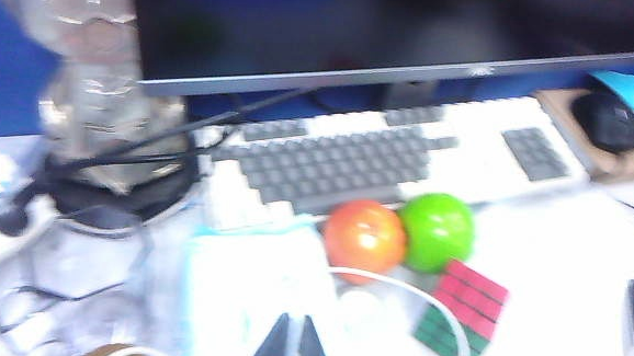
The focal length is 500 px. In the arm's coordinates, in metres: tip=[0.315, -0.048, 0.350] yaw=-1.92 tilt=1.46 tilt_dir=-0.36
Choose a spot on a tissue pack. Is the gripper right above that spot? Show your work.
Tissue pack: pixel (252, 286)
Spot straight below the gripper: below the picture
Error right in the picture ≈ -0.041 m
Error up in the picture ≈ 0.199 m
Picture right, in the arm's axes = (cos(yaw), sin(yaw)) = (cos(-1.92), sin(-1.92)) = (-0.342, -0.940)
Picture up, in the arm's axes = (-sin(yaw), cos(yaw)) = (0.940, -0.342)
Move = error right × picture right + error up × picture up = -0.041 × (-0.342, -0.940) + 0.199 × (0.940, -0.342) = (0.201, -0.030) m
Goal = tip + move = (0.315, -0.048) + (0.201, -0.030) = (0.516, -0.078) m
Length of the move = √(0.201² + (-0.030)²) = 0.203 m
Lined up (within 0.02 m)? 0.203 ≥ 0.02, so no
